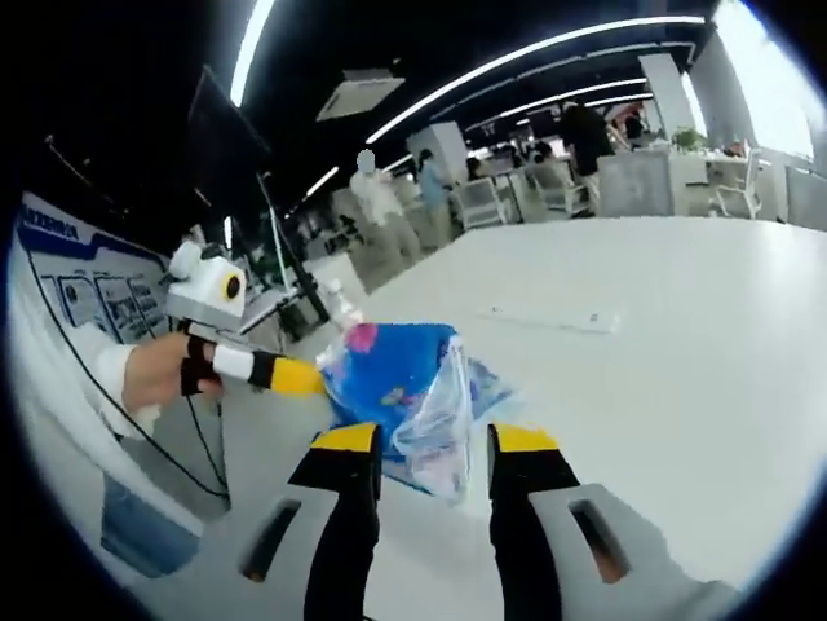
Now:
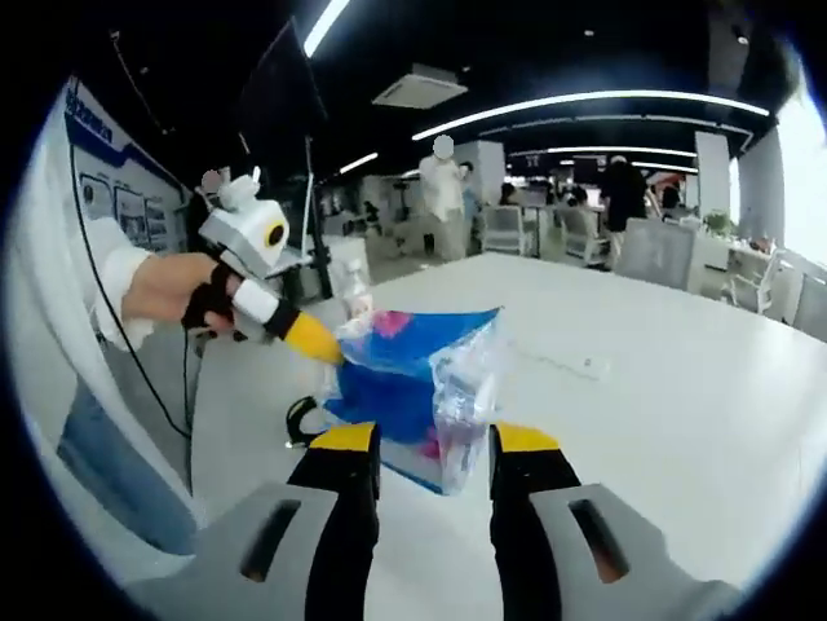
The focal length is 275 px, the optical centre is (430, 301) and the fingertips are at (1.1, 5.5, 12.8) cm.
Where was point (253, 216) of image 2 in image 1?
[206, 279]
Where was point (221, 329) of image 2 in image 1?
[215, 392]
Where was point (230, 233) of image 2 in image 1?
[190, 304]
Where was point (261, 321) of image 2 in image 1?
[244, 378]
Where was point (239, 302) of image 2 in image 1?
[218, 367]
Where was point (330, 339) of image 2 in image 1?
[313, 374]
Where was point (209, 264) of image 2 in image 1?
[183, 340]
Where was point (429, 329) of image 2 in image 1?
[403, 342]
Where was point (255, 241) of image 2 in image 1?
[216, 301]
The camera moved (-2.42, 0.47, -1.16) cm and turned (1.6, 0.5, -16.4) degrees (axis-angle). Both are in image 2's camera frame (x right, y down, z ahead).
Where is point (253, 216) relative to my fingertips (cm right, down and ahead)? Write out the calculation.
Same point in image 1: (206, 279)
Lens distortion: too large to triangulate
Estimated depth ≈ 19.3 cm
Right of the camera ≈ -15.2 cm
Down from the camera ≈ -7.3 cm
Offset = (right, down, depth) − fingertips = (-15.2, -7.3, 19.3) − (1.1, 5.5, 12.8) = (-16.3, -12.8, 6.5) cm
Would the fingertips close on that exact spot? no
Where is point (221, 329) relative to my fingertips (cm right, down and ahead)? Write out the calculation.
Same point in image 1: (215, 392)
Lens distortion: too large to triangulate
Estimated depth ≈ 19.3 cm
Right of the camera ≈ -18.8 cm
Down from the camera ≈ 2.5 cm
Offset = (right, down, depth) − fingertips = (-18.8, 2.5, 19.3) − (1.1, 5.5, 12.8) = (-19.9, -3.0, 6.5) cm
Would the fingertips close on that exact spot? no
